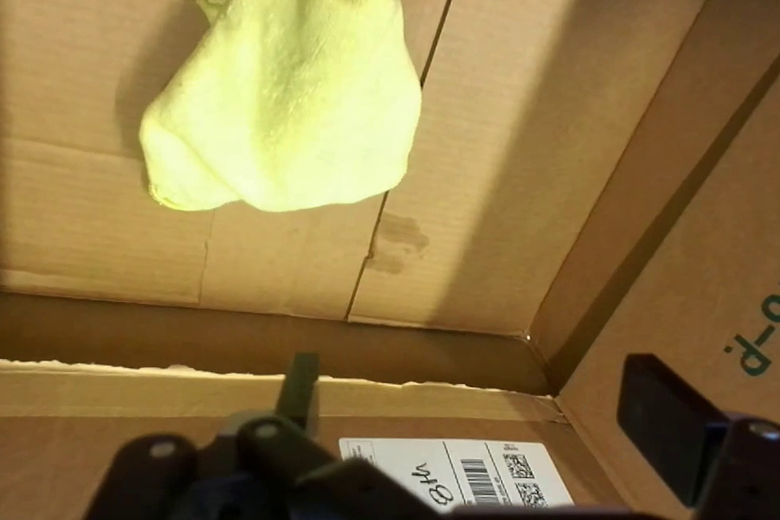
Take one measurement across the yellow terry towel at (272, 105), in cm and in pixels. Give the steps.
True span: about 15.1 cm
Endpoints: (149, 105), (420, 105)
Span in the image = 420 - 149 = 271 px
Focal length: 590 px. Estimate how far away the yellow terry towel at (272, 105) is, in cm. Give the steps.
Depth = focal length * true span / span in the image = 590 * 15.1 / 271 = 32.9 cm
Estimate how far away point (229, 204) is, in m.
0.438
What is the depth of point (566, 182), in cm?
48.1
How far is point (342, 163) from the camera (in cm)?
34.0
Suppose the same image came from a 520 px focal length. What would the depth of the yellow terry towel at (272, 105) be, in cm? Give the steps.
Depth = focal length * true span / span in the image = 520 * 15.1 / 271 = 29.0 cm
